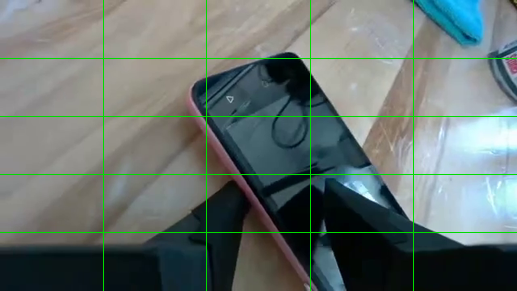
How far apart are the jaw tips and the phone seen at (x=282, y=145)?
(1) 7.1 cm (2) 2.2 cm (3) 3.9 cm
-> 2
